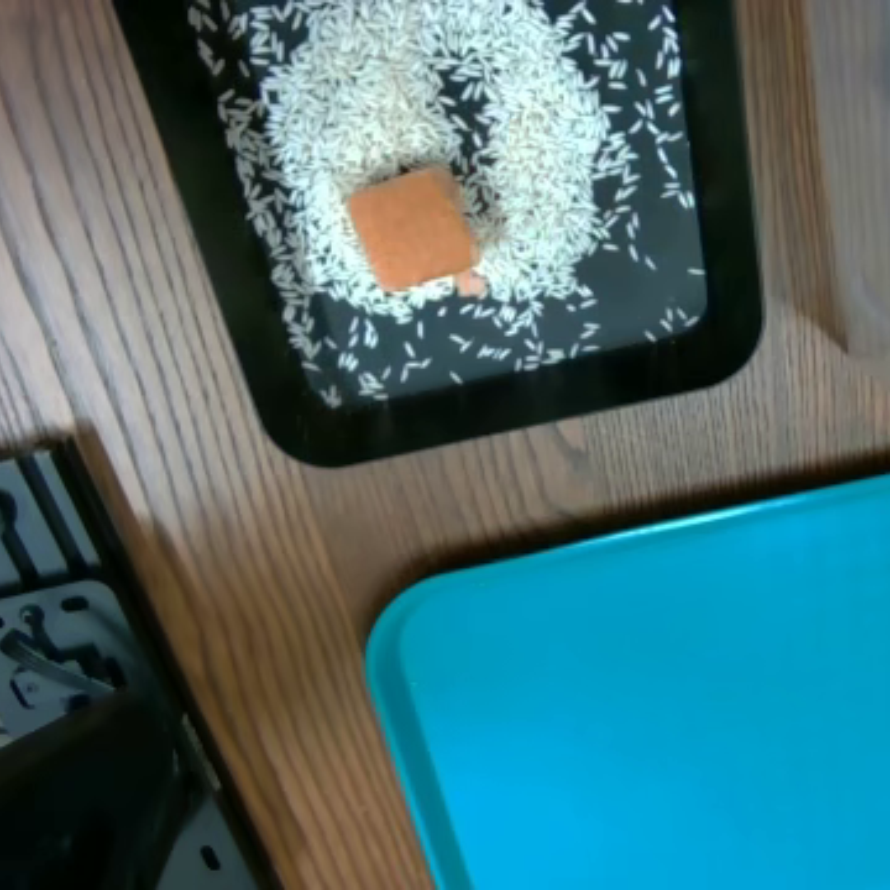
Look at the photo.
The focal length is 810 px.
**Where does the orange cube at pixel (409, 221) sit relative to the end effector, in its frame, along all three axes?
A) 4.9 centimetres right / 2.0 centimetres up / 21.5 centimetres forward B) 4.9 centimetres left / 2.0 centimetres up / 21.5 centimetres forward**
B) 4.9 centimetres left / 2.0 centimetres up / 21.5 centimetres forward

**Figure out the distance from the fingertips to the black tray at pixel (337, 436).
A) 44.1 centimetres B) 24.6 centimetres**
B) 24.6 centimetres

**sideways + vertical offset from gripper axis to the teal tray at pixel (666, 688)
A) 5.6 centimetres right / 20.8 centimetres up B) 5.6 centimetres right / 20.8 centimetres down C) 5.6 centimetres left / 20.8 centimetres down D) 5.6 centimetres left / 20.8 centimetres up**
B) 5.6 centimetres right / 20.8 centimetres down

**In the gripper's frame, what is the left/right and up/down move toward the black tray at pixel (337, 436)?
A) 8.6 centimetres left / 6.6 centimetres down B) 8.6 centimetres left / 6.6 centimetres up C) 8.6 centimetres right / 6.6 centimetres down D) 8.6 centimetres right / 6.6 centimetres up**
A) 8.6 centimetres left / 6.6 centimetres down

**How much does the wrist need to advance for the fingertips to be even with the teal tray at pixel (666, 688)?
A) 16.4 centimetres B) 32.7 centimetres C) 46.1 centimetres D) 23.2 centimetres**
D) 23.2 centimetres

